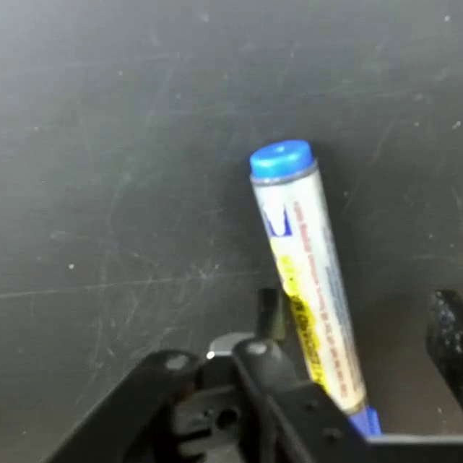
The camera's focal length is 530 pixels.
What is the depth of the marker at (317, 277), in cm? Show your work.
Actual size ≈ 1.8 cm
Endpoints: (281, 287), (340, 272)
Apparent size = √((340 − 281)² + (287 − 272)²) = 61 px
Depth = focal length × actual size ÷ apparent size = 530 × 1.8 ÷ 61 = 15.6 cm
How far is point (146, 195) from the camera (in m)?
0.16
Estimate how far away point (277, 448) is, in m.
0.10
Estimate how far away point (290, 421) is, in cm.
9.2
